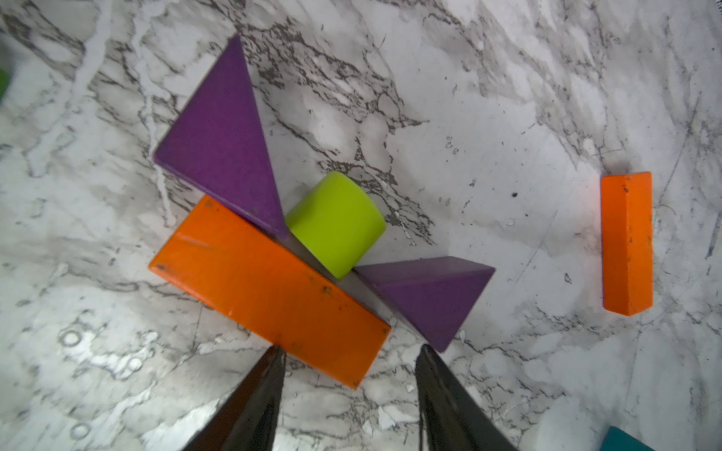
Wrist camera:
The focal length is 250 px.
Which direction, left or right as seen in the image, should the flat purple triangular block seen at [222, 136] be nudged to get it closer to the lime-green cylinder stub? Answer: right
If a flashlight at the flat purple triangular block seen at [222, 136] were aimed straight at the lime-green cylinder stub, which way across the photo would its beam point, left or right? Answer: right
